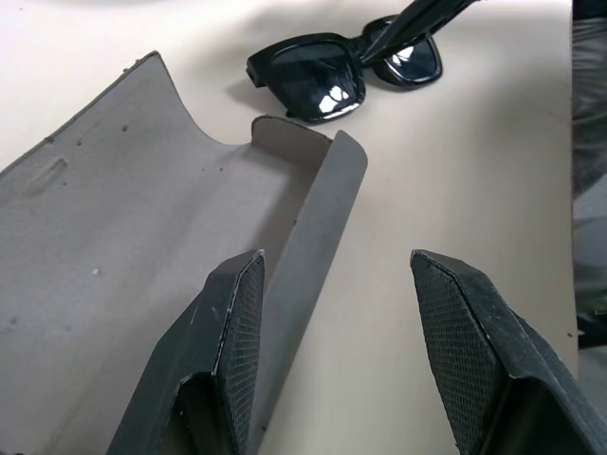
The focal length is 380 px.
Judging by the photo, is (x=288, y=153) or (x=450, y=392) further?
(x=288, y=153)

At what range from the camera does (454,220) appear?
0.592ft

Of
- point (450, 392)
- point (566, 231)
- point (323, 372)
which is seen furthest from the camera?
point (566, 231)

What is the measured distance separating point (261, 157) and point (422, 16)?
122mm

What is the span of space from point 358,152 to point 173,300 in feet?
0.33

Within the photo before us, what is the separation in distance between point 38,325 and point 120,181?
0.06 meters

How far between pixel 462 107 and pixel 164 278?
0.20m

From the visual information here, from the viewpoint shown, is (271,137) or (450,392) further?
(271,137)

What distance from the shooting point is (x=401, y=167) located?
7.84 inches

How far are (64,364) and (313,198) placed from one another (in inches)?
4.17

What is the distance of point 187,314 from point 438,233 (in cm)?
13.5

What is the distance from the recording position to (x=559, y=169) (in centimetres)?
20.9

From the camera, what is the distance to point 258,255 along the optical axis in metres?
0.10

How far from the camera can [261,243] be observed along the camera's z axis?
16.6cm

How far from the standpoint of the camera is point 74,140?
0.445ft

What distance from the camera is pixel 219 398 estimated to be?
0.06 meters

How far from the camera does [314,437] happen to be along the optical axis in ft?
0.39

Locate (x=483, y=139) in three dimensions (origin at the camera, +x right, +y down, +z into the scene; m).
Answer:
(0.105, -0.053, 0.218)

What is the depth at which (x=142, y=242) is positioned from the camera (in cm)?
16.0

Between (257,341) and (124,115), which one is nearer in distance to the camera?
(257,341)

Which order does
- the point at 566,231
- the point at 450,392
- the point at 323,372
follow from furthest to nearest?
1. the point at 566,231
2. the point at 323,372
3. the point at 450,392

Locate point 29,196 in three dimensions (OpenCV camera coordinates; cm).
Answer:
(-9.4, -1.1, 12.5)

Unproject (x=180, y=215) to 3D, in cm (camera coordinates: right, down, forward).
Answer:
(-5.7, -0.6, 17.1)
